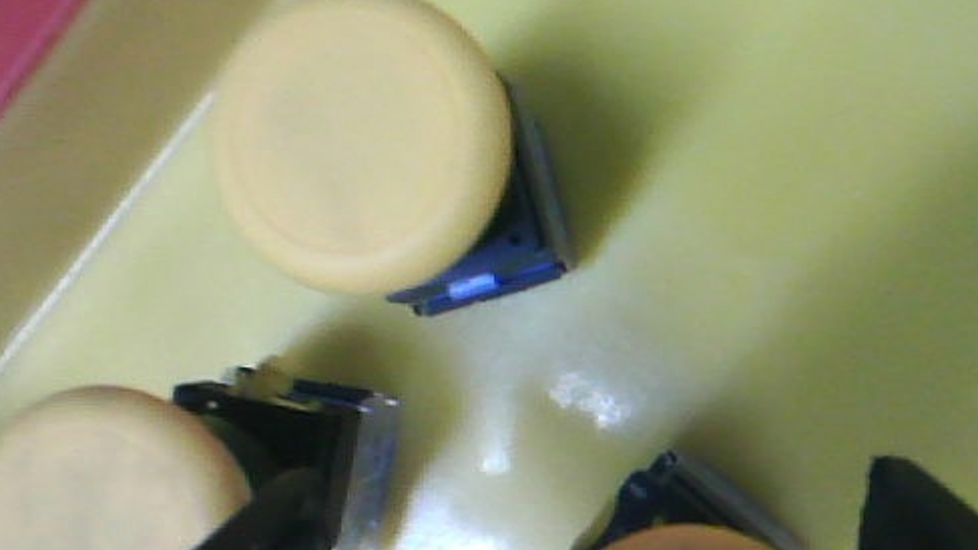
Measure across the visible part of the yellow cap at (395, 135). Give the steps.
Physical size ≈ 3.7 cm
Edges: (215, 161), (509, 119)
Apparent size = √((509 - 215)² + (161 - 119)²) = 297 px
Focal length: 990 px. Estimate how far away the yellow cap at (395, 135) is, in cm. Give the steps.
Distance from the camera = focal length · physical size / apparent size = 990 · 3.7 / 297 = 12.3 cm
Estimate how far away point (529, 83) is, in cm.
19.9
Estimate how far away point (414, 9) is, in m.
0.125
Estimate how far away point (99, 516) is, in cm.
12.4
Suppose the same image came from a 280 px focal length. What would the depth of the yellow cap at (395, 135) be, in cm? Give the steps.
Distance from the camera = focal length · physical size / apparent size = 280 · 3.7 / 297 = 3.5 cm
